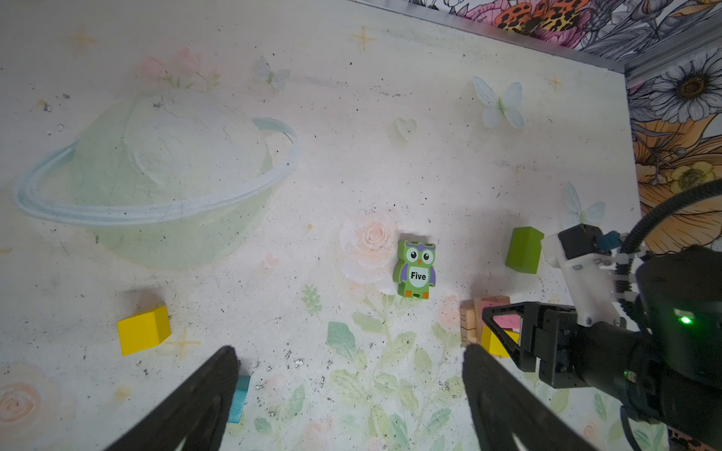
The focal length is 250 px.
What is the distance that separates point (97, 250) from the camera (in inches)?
10.19

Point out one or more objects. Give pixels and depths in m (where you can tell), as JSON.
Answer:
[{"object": "bench", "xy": [390, 164], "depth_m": 0.360}, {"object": "teal cube", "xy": [241, 394]}]

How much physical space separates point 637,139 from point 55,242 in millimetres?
1005

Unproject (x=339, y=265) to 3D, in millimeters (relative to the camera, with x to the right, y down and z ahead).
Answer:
(-17, 58, 325)

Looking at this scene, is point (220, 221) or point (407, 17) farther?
point (407, 17)

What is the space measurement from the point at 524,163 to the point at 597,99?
0.242 meters

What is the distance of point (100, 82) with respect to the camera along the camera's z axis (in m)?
0.274

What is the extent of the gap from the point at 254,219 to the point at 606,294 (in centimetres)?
36.5

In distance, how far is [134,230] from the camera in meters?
0.269

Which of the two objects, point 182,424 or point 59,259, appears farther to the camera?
point 59,259

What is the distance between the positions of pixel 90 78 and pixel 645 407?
58.0cm

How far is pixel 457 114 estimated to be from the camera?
0.402m

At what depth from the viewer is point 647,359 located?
0.196 m

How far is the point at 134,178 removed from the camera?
0.899ft

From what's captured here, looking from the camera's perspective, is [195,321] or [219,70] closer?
[195,321]

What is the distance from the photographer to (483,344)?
33.7 centimetres

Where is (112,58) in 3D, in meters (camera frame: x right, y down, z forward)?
(-0.265, -0.164, 0.280)

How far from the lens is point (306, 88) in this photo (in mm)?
337
